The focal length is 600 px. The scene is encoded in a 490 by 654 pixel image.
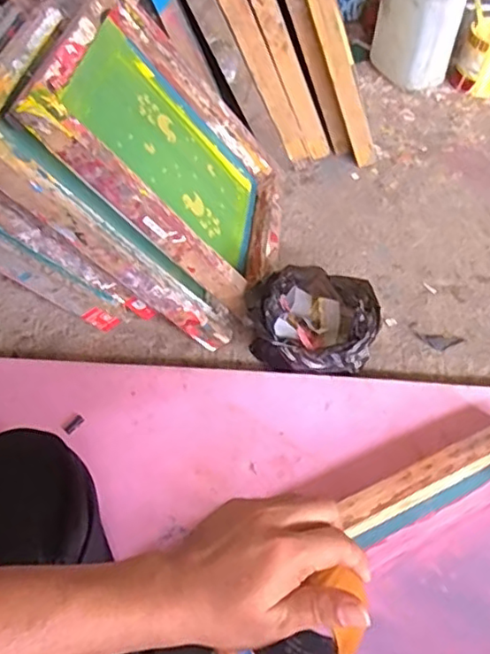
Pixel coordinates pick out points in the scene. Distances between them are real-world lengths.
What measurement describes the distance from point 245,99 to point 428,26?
478 millimetres

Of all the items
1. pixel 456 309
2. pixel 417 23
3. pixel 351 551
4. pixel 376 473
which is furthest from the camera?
pixel 417 23

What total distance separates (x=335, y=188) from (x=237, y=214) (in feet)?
0.803

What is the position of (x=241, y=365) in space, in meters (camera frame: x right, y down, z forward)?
(-0.006, 0.052, 0.875)

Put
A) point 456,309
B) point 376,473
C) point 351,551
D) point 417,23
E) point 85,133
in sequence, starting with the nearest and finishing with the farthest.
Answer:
point 351,551, point 85,133, point 376,473, point 456,309, point 417,23

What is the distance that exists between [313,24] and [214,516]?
819mm

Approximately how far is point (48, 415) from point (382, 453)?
42.8 centimetres

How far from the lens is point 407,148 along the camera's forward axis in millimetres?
1198

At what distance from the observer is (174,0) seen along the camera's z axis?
0.876m

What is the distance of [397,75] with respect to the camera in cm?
132.5

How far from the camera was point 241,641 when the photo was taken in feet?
1.338

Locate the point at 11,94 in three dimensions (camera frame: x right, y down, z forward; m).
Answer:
(-0.272, -0.270, 0.663)

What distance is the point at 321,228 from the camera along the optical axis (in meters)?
1.051

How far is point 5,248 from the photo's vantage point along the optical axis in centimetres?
74.0

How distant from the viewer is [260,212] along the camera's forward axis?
101.3 cm

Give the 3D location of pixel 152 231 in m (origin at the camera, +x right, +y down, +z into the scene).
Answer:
(-0.122, -0.126, 0.776)

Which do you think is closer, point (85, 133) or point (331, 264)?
point (85, 133)

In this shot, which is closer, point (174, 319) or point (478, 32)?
point (174, 319)

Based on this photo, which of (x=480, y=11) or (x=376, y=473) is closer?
(x=376, y=473)

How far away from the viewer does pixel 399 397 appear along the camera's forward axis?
0.837 meters

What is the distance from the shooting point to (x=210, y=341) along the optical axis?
0.868 meters

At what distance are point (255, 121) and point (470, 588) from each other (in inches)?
29.82

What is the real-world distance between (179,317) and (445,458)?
1.230 ft
